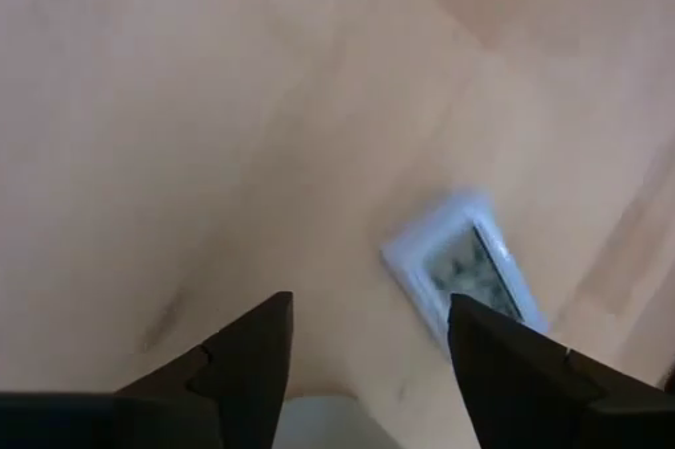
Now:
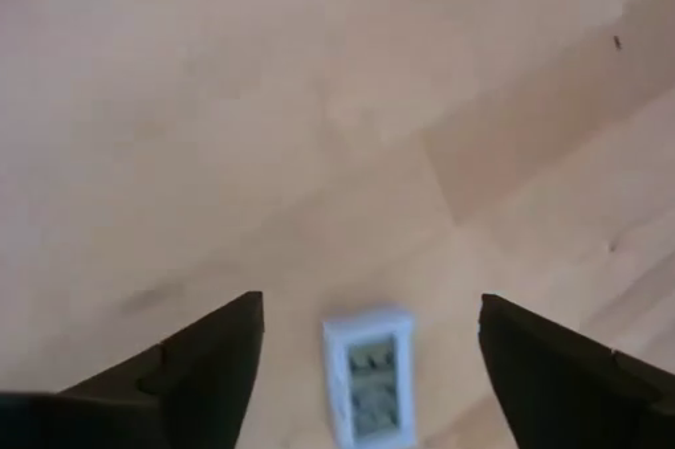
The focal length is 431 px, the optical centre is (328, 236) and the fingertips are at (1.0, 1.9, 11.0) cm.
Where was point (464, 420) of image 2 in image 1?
[592, 274]
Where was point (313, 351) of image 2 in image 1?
[388, 280]
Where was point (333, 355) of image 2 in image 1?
[410, 279]
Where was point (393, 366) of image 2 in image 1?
[486, 256]
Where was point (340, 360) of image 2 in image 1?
[420, 281]
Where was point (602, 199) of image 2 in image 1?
out of view
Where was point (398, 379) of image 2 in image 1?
[500, 269]
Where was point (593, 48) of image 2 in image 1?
out of view
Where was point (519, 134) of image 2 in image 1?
out of view
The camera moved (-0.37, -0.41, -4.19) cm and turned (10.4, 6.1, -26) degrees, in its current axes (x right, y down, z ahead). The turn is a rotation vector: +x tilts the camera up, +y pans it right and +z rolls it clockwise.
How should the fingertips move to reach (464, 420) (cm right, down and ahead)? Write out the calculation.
In image 1: (592, 274)
Lens distortion: small
Without the rotation = (592, 274) rotated by (-10.4, -6.1, 26) degrees = (487, 452)
Shift in y = 452 − 420 = 32 px
Pixels from centre = 452 − 236 = 216 px
Depth = (focal length × move down − pixels from centre × move ahead) / shift = (431 × (-0.41) − 216 × (-4.19)) / 32 = (-176.71 − (-905.04)) / 32 = 728.33 / 32 = 22.8 cm
Right of the camera ≈ 7.3 cm
Down from the camera ≈ 9.9 cm
From the fingertips = (right, down, depth) − fingertips = (7.3, 9.9, 22.8) − (1.0, 1.9, 11.0) = (6.3, 8.0, 11.8) cm
Between the fingers? no
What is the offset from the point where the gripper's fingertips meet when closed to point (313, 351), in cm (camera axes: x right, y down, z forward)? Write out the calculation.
In image 1: (388, 280)
Lens distortion: small
Without the rotation = (388, 280) rotated by (-10.4, -6.1, 26) degrees = (301, 371)
Shift in y = 371 − 351 = 20 px
Pixels from centre = 371 − 236 = 135 px
Depth = (focal length × move down − pixels from centre × move ahead) / shift = (431 × (-0.41) − 135 × (-4.19)) / 20 = (-176.71 − (-565.65)) / 20 = 388.94 / 20 = 19.4 cm
Right of the camera = (x − centre x) × depth / focal length = (313 − 328) × 19.4 / 431 = -0.7 cm
Down from the camera = (y − centre y) × depth / focal length = (351 − 236) × 19.4 / 431 = 5.2 cm
From the fingertips = (right, down, depth) − fingertips = (-0.7, 5.2, 19.4) − (1.0, 1.9, 11.0) = (-1.7, 3.3, 8.4) cm
Between the fingers? no
